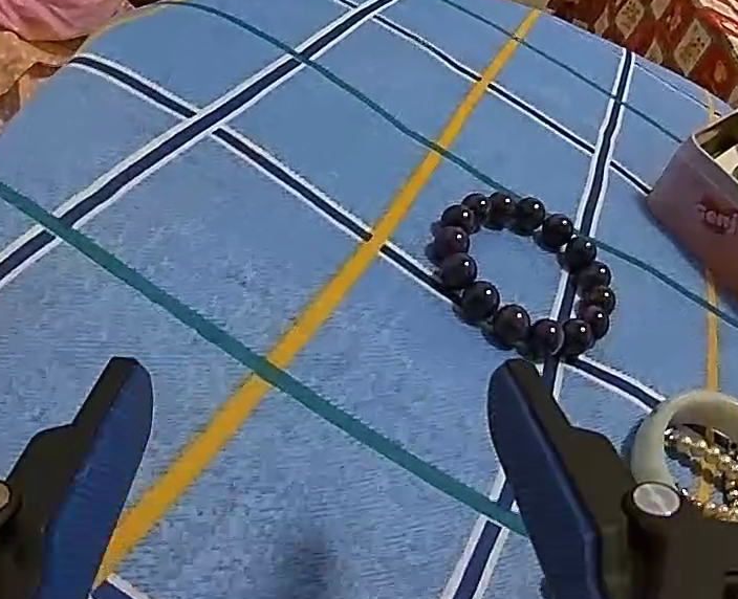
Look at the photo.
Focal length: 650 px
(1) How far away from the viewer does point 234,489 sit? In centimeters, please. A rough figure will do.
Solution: 15
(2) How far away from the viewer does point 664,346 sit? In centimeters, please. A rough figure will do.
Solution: 26
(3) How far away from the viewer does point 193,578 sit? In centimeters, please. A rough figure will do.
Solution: 13
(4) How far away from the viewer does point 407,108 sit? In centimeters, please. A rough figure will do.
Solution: 30
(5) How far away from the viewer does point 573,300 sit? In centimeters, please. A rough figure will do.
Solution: 26
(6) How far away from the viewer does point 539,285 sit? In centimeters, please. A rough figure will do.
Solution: 25
